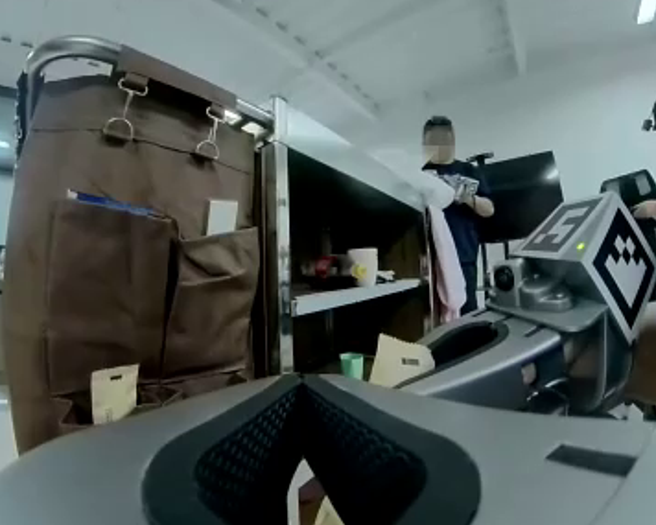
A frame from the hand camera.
Tell me how far into the scene the packet at <400, 361> sits, measured from the camera. Tell me briefly.
Answer: 0.16 m, roughly.
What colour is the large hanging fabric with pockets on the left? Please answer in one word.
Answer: Brown
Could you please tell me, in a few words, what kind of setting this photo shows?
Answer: An indoor room with a cart
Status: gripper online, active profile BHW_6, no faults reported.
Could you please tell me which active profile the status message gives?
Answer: The active profile is BHW_6.
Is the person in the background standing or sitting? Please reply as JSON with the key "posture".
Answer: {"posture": "standing"}
